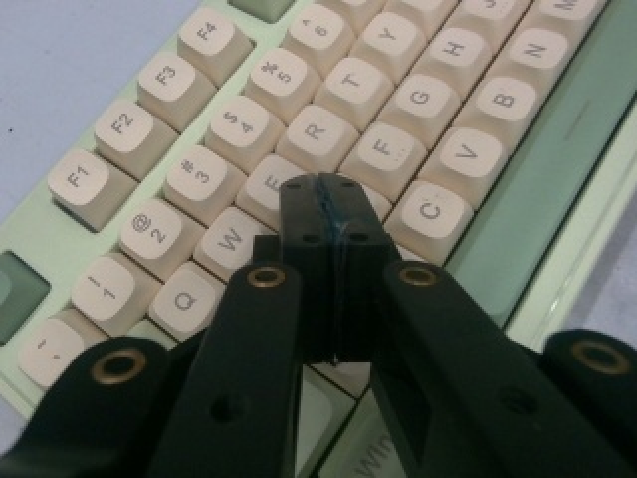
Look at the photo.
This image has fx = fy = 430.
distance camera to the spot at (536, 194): 0.11 m.
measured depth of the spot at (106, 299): 0.10 m.
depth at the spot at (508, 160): 0.12 m.
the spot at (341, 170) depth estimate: 0.12 m.
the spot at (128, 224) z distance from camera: 0.11 m.
